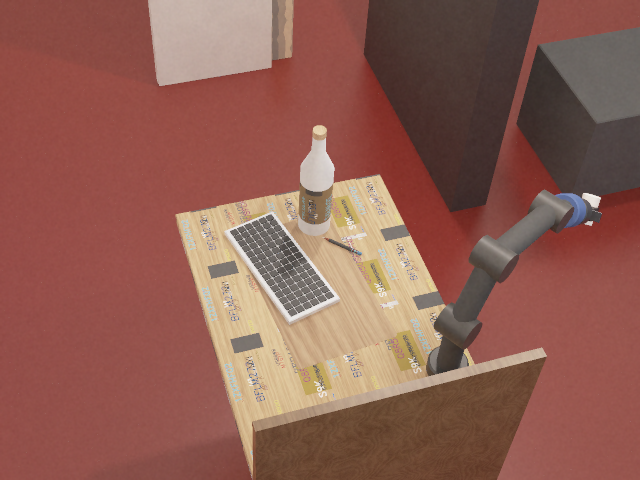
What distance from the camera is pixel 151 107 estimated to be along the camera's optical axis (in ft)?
11.598

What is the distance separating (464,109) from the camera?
2.955 m

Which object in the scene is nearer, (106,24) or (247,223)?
(247,223)

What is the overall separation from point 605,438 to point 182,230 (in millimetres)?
1377

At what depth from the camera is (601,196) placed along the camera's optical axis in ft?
10.943

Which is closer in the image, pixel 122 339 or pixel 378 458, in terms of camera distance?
pixel 378 458

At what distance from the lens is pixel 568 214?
1.947 meters

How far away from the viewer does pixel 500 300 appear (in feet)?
9.869

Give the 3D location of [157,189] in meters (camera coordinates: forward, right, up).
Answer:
(3.259, -0.564, 0.175)

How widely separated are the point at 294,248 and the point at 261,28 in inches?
64.02

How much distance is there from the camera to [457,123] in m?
3.030

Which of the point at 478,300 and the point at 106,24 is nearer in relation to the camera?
the point at 478,300

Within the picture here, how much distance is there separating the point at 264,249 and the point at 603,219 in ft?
5.151

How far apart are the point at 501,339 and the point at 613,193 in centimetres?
80.8

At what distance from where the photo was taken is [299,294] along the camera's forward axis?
2.077 meters

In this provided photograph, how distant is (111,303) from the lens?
2.930 m

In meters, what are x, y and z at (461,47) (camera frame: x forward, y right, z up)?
(2.882, 0.434, 0.591)
